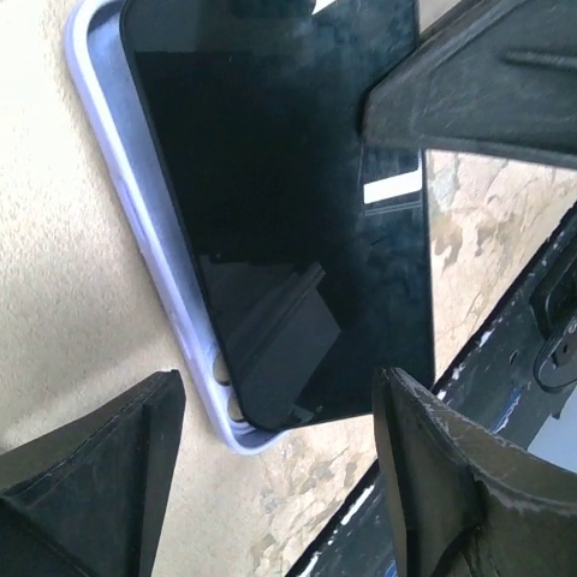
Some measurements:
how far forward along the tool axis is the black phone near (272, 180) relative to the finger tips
3.6 centimetres
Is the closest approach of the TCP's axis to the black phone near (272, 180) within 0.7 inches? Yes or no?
No
